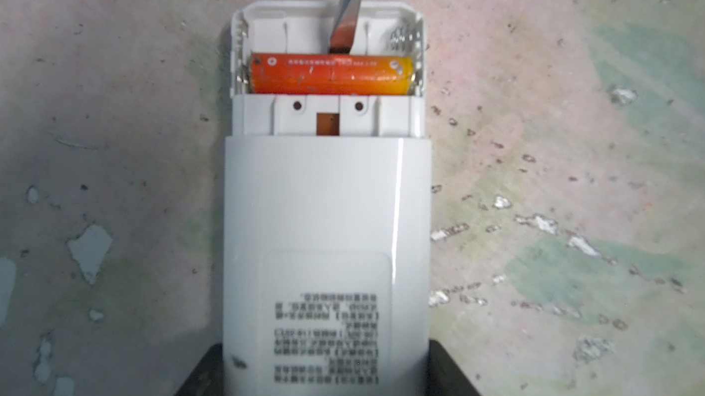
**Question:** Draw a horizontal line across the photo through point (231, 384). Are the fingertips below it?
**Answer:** no

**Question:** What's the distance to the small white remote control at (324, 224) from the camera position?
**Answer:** about 8.2 centimetres

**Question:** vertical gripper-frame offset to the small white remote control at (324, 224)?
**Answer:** 3.8 centimetres up

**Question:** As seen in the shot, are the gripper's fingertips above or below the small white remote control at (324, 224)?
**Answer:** below

